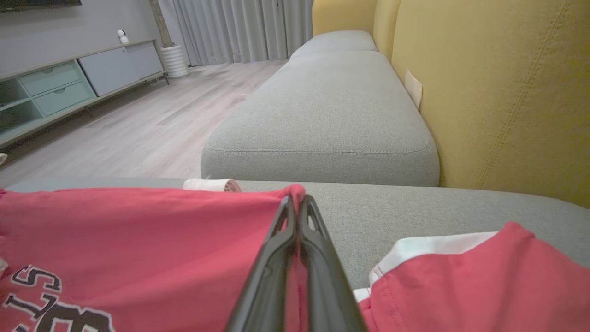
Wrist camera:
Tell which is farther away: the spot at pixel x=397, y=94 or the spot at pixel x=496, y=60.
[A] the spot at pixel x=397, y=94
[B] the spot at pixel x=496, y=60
A
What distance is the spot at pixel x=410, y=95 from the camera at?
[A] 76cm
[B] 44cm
A
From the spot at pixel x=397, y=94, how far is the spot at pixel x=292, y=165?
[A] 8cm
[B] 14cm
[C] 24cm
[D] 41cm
D
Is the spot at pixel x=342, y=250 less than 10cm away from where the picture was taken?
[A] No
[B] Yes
A
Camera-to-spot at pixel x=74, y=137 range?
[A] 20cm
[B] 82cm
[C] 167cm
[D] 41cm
C
